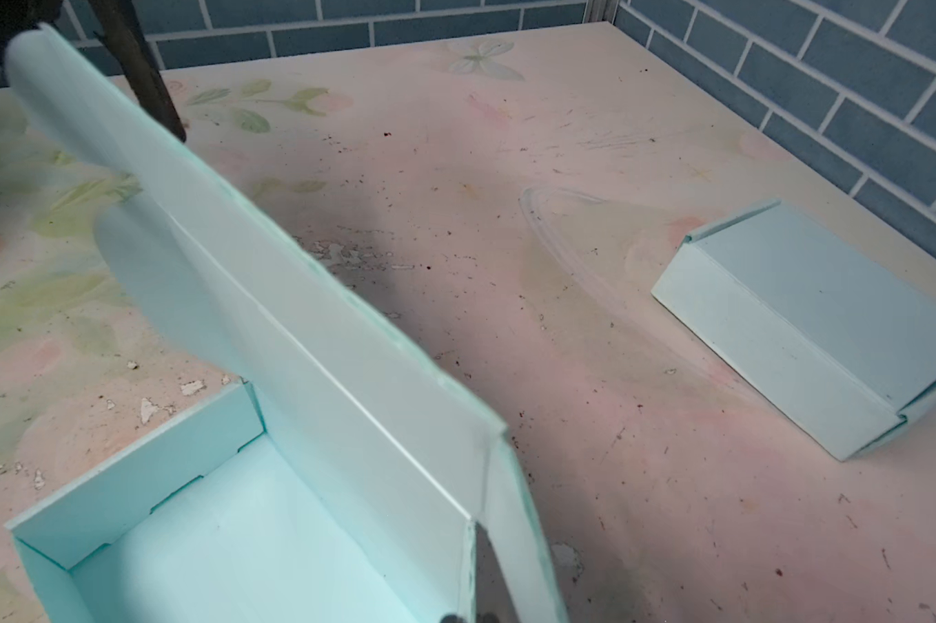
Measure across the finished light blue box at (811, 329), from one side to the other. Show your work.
Real size ≈ 11.5 cm
Edge pixels: (759, 390), (871, 261)
Apparent size = sqrt((871 - 759)^2 + (390 - 261)^2) = 171 px
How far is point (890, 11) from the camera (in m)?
0.402
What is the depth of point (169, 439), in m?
0.217
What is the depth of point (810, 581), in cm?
23.0
